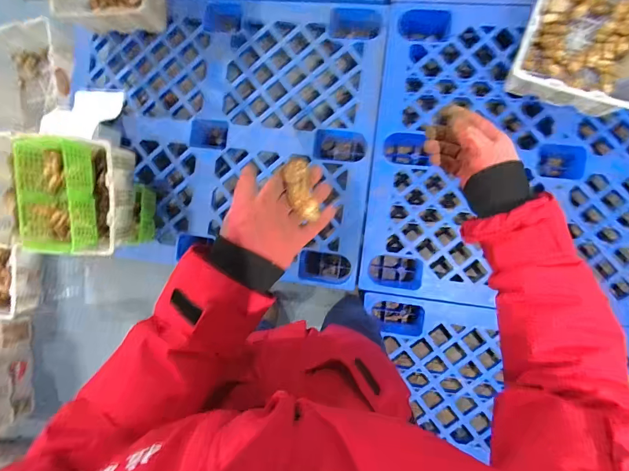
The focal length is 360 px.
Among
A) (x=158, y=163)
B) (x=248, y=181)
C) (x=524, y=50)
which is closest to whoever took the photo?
(x=248, y=181)

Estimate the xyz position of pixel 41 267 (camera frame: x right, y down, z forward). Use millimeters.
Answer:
(-1114, 131, 1465)

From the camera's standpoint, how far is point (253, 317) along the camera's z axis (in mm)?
377

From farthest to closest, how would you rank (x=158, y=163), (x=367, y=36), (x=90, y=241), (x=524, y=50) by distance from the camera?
(x=158, y=163) → (x=367, y=36) → (x=90, y=241) → (x=524, y=50)

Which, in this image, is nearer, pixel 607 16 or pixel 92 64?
pixel 607 16

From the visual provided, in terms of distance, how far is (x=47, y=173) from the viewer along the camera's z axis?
1.149m

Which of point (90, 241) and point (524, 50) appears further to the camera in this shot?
point (90, 241)

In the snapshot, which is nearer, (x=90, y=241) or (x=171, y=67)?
(x=90, y=241)

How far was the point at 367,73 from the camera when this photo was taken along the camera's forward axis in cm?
120.2

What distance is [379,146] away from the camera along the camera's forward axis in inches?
47.62

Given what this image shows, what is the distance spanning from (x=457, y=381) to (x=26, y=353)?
1699mm

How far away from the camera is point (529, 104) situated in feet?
3.693

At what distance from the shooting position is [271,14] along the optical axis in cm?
126.7

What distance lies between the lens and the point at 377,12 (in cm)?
120.3

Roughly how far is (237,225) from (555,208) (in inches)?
13.12

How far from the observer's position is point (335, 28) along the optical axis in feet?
4.076

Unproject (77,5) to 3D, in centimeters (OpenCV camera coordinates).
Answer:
(-83.7, -81.3, 126.8)

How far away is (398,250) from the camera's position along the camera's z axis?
1.214 m

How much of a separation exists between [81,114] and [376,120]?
1122mm

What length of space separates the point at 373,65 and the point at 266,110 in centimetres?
40.4

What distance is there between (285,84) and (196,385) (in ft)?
3.784

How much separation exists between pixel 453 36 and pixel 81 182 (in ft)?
4.212

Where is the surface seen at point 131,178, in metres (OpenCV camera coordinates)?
(-0.680, -0.212, 1.338)
